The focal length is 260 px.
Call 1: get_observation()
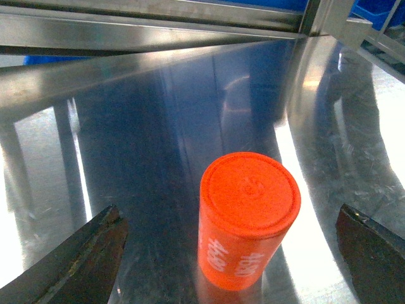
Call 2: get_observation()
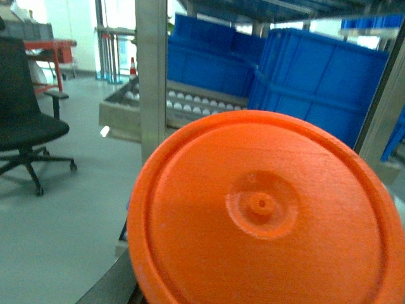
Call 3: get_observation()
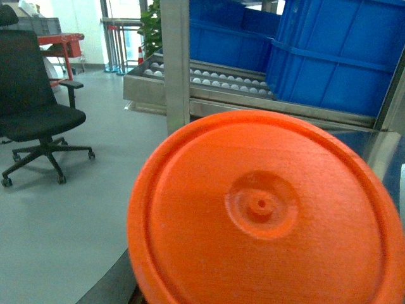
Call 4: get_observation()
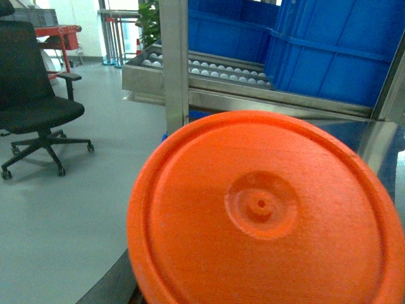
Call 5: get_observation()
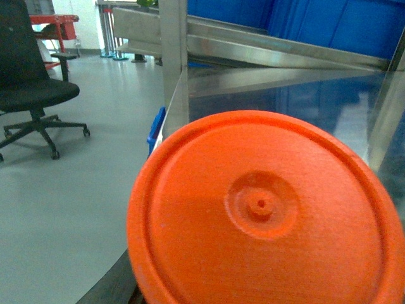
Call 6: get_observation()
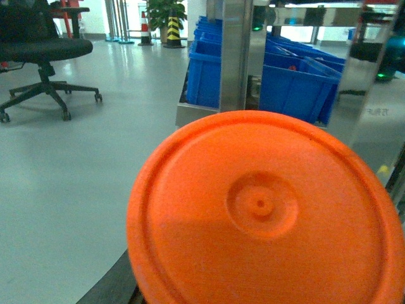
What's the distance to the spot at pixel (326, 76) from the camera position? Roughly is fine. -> Somewhere near 85 centimetres.
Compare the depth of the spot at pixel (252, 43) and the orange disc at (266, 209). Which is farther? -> My answer is the spot at pixel (252, 43).
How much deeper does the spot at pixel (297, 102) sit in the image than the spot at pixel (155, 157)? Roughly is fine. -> Something like 77 centimetres.
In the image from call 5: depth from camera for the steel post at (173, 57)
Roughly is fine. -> Approximately 67 centimetres.
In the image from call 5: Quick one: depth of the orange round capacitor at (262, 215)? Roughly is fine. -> Estimated at 7 centimetres.
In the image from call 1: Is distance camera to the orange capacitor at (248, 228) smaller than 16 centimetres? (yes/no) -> Yes.
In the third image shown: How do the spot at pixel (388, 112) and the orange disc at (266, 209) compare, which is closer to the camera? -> The orange disc at (266, 209), I think.
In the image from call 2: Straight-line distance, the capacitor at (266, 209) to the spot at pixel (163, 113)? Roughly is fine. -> Roughly 64 centimetres in a straight line.
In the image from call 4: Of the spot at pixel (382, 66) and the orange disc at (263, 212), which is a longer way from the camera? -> The spot at pixel (382, 66), by depth.
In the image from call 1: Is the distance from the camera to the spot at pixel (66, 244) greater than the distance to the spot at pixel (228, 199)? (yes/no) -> No.
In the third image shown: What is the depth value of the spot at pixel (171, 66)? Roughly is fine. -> I'd say 67 centimetres.
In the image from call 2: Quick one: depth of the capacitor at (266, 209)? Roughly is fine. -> 7 centimetres or so.
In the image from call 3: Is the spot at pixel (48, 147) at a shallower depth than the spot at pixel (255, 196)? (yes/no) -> No.
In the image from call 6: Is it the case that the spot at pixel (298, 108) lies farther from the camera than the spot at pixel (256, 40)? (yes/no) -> Yes.
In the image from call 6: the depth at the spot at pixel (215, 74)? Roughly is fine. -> It's 79 centimetres away.
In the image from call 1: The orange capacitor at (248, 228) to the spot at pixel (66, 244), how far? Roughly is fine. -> Roughly 7 centimetres in a straight line.
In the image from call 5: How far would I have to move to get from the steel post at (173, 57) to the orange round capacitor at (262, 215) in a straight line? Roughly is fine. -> approx 67 centimetres
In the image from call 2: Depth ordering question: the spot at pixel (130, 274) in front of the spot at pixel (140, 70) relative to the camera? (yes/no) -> Yes.
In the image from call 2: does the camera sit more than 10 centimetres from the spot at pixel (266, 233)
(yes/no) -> No.
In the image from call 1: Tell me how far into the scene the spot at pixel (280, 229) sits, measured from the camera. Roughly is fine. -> 11 centimetres from the camera.
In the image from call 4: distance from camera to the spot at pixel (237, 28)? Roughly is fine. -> It's 114 centimetres away.
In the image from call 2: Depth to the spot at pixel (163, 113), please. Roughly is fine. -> Maybe 68 centimetres.
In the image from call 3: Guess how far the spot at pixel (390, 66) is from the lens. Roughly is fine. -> Close to 73 centimetres.
